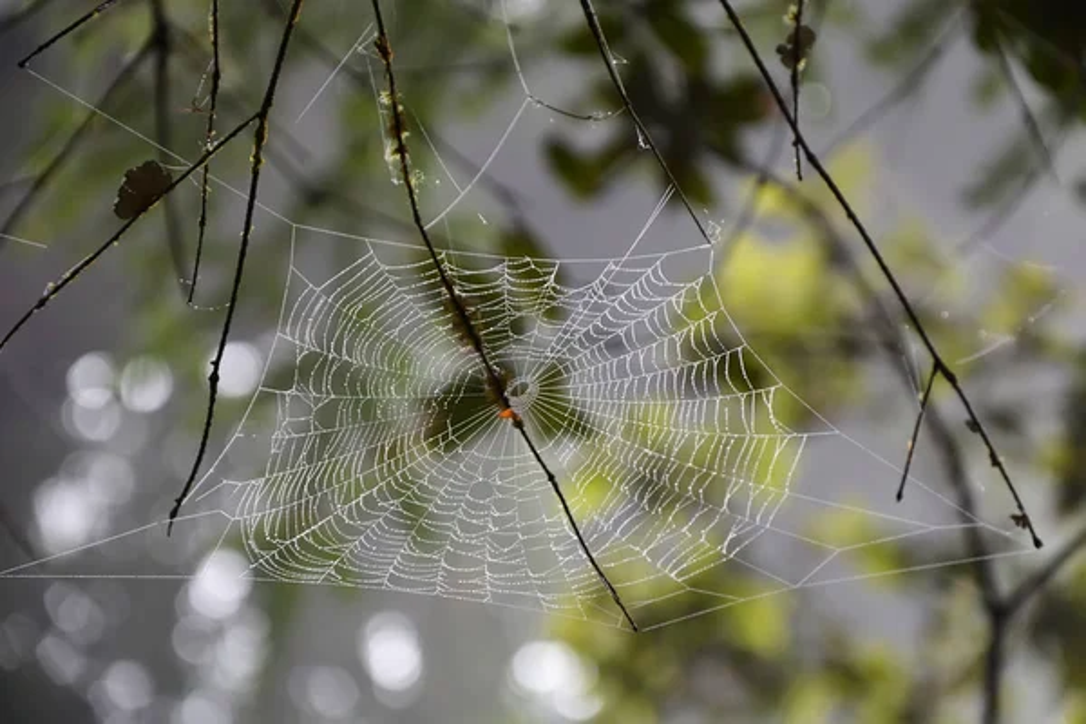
1. How far is point x=513, y=324 from where the picture was taken, in cm?
93.8 centimeters
2. which one closer to camera, point x=332, y=6 or the thin twig at x=916, y=429?
The thin twig at x=916, y=429
3. what is distance of point x=84, y=111 to the camera
Report lengths in cm.
91.7 centimeters
4. Let me know the depth of point x=131, y=66. Report lengths in cm.
91.0 centimeters
5. how far between point x=332, y=6 and the thin twig at x=916, y=429
Report lengths in cm.
48.9 centimeters
